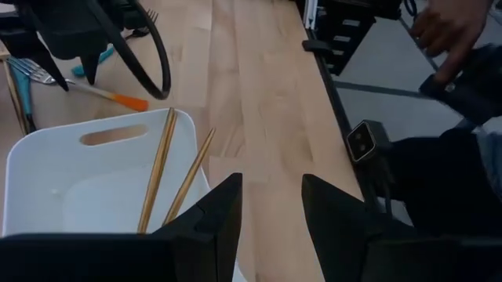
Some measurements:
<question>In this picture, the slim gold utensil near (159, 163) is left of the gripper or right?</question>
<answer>left</answer>
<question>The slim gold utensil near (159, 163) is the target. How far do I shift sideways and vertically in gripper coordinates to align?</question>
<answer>9.2 centimeters to the left and 3.6 centimeters down</answer>
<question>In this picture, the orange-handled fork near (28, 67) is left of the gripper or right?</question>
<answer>left</answer>
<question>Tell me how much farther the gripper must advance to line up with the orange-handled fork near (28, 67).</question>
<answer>approx. 24.5 centimeters</answer>
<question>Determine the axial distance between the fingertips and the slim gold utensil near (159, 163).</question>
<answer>approx. 10.5 centimeters</answer>
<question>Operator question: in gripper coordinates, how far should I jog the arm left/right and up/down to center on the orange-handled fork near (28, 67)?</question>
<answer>30.3 centimeters to the left and 3.6 centimeters up</answer>
